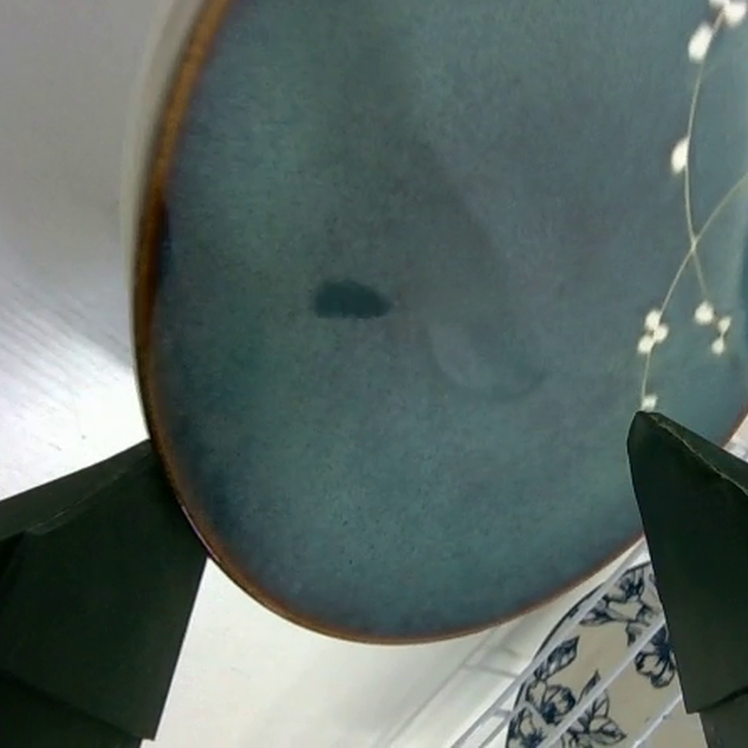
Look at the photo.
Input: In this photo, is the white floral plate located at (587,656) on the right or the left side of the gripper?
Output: right
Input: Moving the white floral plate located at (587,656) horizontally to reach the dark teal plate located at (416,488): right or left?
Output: left
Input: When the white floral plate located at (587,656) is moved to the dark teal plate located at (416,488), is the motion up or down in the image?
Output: up
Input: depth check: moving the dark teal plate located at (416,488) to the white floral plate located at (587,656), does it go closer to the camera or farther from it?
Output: farther
